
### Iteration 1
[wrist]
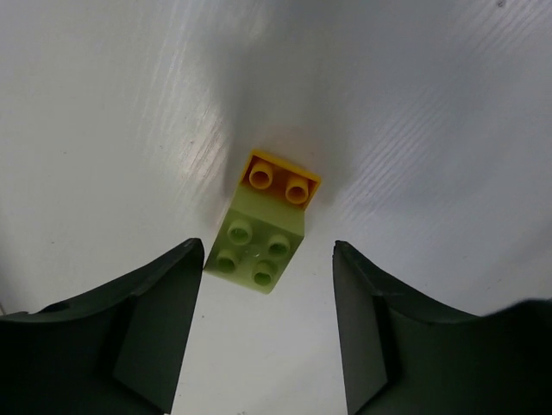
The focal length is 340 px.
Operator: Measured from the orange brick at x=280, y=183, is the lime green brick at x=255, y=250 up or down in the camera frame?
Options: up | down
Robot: down

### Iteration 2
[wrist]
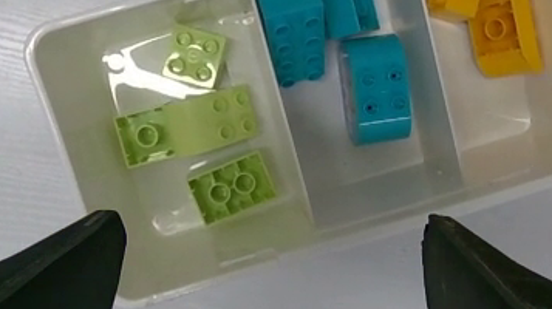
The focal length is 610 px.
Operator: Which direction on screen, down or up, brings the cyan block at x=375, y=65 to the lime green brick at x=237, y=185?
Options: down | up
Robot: down
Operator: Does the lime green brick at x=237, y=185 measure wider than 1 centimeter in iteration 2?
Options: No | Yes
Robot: Yes
